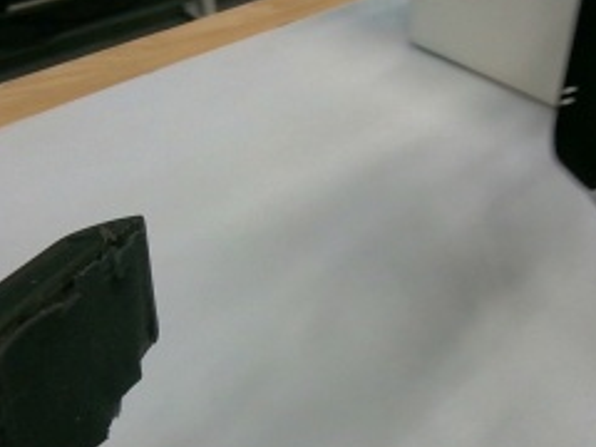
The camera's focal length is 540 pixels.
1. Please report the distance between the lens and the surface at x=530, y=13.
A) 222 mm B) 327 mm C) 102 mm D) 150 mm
B
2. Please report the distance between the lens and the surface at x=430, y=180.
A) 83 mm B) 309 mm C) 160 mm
B
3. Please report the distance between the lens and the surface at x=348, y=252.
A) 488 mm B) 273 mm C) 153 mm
B
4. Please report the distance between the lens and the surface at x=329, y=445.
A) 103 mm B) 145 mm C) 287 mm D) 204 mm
D
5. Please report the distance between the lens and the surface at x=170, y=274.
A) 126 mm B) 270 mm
B
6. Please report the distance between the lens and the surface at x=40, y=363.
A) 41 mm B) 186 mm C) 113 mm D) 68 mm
D
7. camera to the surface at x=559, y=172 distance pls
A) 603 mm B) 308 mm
B
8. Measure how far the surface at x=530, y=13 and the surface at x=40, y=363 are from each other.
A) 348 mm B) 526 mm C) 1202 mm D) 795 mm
A
